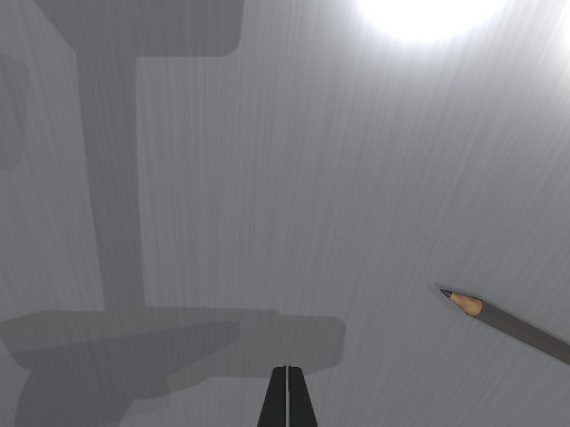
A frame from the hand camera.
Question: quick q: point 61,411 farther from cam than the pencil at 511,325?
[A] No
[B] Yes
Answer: [B]

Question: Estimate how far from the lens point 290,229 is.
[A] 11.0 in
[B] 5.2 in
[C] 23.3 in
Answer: [B]

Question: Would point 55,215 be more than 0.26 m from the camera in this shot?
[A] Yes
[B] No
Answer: [B]

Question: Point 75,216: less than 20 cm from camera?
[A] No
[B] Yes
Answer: [B]

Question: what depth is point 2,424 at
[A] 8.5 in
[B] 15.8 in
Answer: [A]

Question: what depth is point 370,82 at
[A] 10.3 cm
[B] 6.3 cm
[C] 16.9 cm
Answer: [A]

